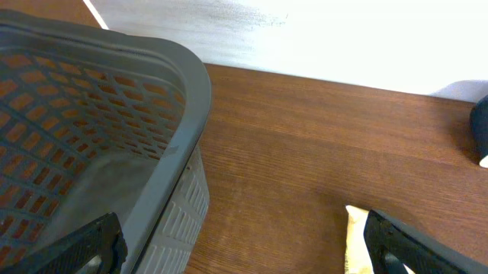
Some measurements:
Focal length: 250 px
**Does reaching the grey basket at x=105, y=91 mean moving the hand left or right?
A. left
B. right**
A. left

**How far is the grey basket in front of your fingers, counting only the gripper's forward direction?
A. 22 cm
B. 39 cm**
A. 22 cm

